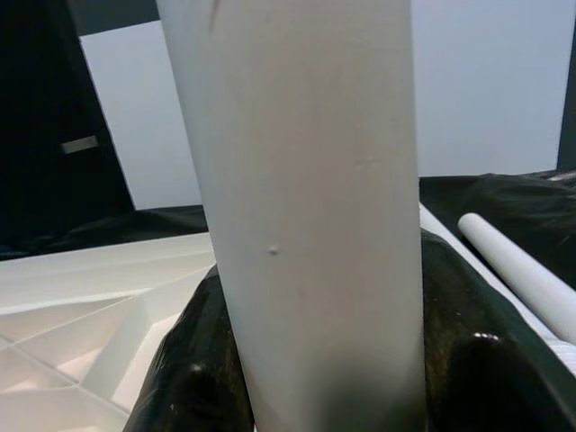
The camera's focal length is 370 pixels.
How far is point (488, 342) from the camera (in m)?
0.053
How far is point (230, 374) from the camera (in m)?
0.058
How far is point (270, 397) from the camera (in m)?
0.063
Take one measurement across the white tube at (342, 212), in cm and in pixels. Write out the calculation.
Actual size ~ 3.4 cm
Opposite edges: (208, 218), (416, 210)
Size in pixels = sqrt((416 - 208)**2 + (218 - 210)**2) = 208 px
